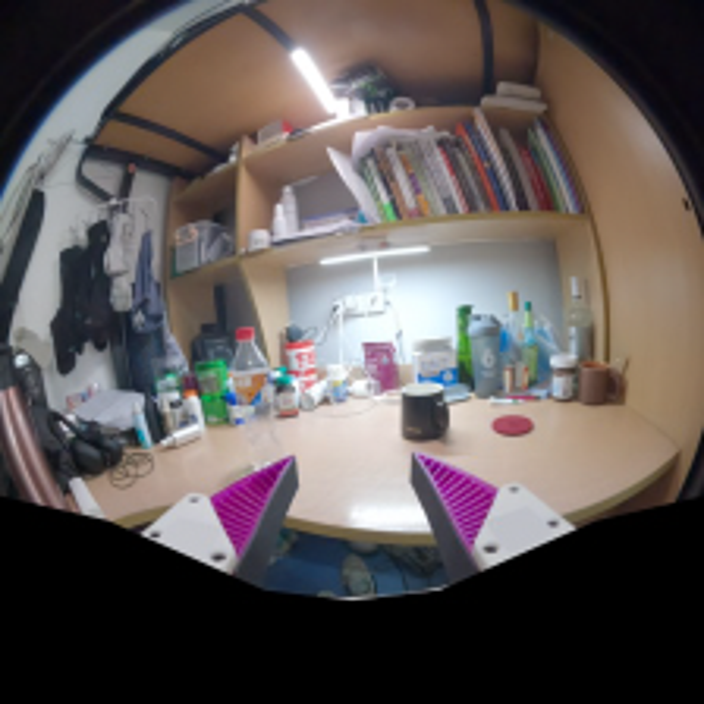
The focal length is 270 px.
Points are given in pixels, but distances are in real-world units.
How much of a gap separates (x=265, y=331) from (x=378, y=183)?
0.569m

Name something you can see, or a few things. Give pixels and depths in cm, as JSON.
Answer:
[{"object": "dark cup", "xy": [425, 413], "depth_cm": 50.7}, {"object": "light wooden desk", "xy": [363, 460], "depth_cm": 46.1}, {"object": "label", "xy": [249, 375], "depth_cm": 39.4}, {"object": "pink disc", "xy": [517, 422], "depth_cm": 50.0}, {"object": "green bottle", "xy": [466, 344], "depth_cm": 76.4}]

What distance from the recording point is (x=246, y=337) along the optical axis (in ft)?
1.345

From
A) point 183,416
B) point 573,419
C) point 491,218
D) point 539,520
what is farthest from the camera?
point 183,416

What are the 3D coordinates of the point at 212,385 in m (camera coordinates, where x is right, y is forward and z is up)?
(-0.388, 0.678, -0.095)

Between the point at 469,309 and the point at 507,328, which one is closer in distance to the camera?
the point at 507,328

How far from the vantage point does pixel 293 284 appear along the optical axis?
3.631 feet

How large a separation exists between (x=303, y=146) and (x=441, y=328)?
2.631 feet

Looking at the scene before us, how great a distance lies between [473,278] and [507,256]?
17.0cm

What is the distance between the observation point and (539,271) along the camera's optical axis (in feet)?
2.750

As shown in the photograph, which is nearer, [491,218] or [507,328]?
[491,218]

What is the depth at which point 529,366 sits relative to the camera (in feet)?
2.187

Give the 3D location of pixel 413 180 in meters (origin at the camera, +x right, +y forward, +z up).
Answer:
(0.155, 0.606, 0.443)

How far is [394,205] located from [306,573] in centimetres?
136.8

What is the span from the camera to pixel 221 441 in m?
0.574

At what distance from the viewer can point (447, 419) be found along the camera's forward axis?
51.7 cm

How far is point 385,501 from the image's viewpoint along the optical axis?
33.1 cm

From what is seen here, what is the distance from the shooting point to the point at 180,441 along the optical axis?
20.94 inches
